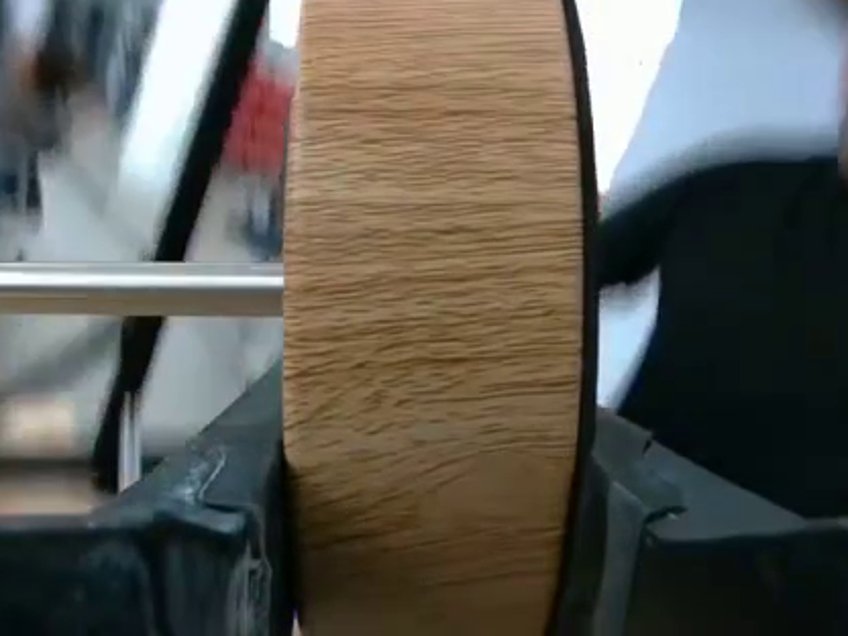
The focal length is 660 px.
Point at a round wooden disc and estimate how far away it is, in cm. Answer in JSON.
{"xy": [437, 300], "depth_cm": 7.3}
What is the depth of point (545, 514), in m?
0.07
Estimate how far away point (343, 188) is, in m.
0.07
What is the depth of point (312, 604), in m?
0.08
